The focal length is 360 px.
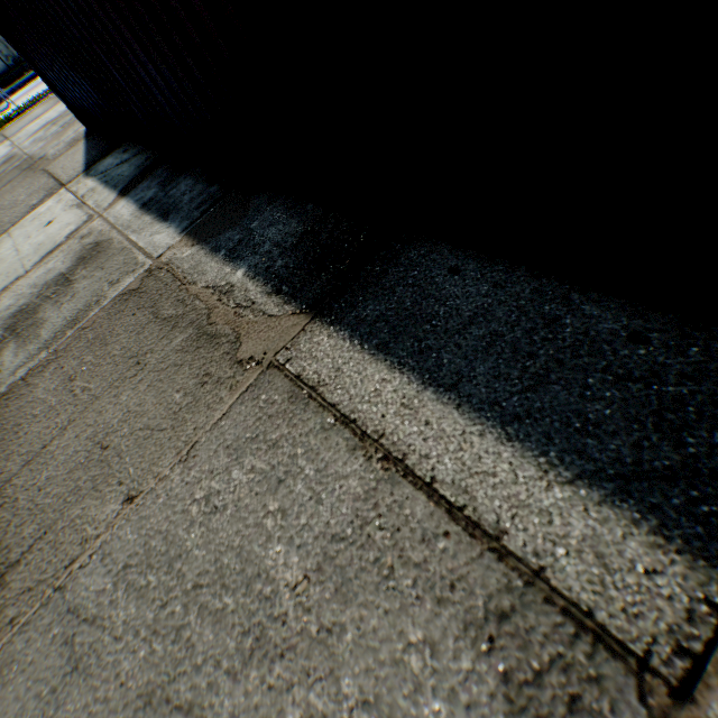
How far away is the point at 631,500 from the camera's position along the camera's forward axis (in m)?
1.18

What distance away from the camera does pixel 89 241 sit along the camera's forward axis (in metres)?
4.01

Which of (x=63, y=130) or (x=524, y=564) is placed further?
(x=63, y=130)

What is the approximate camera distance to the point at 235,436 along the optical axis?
1871mm

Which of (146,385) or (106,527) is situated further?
(146,385)

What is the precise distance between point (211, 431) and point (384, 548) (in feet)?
3.67

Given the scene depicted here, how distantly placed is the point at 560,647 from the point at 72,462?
2609 millimetres

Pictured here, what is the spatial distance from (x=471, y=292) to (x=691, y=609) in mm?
1385

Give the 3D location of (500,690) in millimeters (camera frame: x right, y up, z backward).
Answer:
(415, -969, -1049)

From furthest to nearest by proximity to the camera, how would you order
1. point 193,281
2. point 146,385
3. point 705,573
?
point 193,281 > point 146,385 > point 705,573

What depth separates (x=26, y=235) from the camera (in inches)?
194

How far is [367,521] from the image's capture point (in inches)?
56.1

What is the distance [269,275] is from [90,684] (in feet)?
7.32

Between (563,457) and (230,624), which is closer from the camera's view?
(563,457)

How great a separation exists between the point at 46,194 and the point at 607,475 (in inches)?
311

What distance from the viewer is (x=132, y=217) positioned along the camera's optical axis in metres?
3.95

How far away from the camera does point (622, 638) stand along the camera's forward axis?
102cm

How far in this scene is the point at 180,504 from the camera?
5.80ft

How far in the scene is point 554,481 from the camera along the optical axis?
50.3 inches

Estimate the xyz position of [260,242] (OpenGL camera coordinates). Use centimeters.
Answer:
(-76, 90, -278)

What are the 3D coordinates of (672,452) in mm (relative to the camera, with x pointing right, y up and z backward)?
(1054, -315, -1207)

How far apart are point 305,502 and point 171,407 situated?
1122 mm

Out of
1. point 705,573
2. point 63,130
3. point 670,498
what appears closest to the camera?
point 705,573
